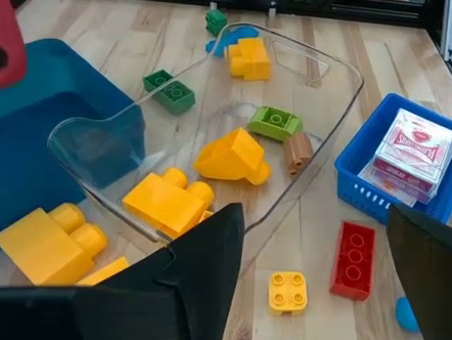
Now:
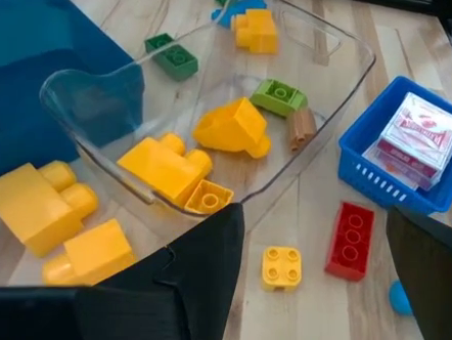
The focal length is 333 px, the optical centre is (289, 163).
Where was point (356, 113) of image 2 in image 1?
[351, 131]
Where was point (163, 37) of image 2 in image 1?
[160, 74]
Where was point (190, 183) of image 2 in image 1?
[194, 216]
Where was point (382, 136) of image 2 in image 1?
[377, 155]
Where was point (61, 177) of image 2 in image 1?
[71, 219]
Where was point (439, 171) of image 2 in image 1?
[435, 185]
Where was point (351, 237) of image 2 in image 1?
[353, 256]
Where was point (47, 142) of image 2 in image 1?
[56, 187]
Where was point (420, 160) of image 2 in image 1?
[416, 175]
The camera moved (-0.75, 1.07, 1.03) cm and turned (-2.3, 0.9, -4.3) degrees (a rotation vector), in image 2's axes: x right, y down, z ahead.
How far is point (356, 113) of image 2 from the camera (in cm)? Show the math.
In image 1: (351, 131)
Lens distortion: small
With the camera's turn undone = (351, 131) rotated by (2.3, -0.9, 4.3) degrees = (349, 122)
Parallax in y = 122 - 113 = 9 px, too small to triangulate
Depth by eye ≈ 42.8 cm
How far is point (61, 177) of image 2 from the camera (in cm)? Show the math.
In image 1: (71, 219)
Lens distortion: small
With the camera's turn undone = (71, 219) rotated by (2.3, -0.9, 4.3) degrees = (61, 189)
Parallax in y = 189 - 177 = 12 px
Pixels from centre = 189 - 163 = 26 px
Depth = (focal length × move down - pixels from centre × move ahead) / parallax = (333 × 1.07 - 26 × 1.03) / 12 = (356.31 - 26.78) / 12 = 329.53 / 12 = 27.5 cm
